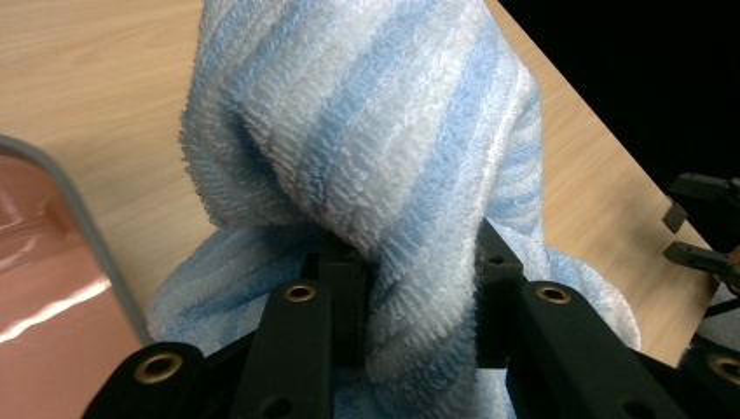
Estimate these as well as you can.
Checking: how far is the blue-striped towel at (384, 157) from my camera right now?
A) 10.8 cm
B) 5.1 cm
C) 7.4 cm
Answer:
C
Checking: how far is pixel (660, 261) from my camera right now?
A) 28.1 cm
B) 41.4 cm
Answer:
B
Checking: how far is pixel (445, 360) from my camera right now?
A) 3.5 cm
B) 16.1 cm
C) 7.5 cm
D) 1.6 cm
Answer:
C
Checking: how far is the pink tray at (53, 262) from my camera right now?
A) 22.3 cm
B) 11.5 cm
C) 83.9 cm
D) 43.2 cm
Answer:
A
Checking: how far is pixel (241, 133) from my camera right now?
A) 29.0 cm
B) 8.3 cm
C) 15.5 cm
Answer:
B
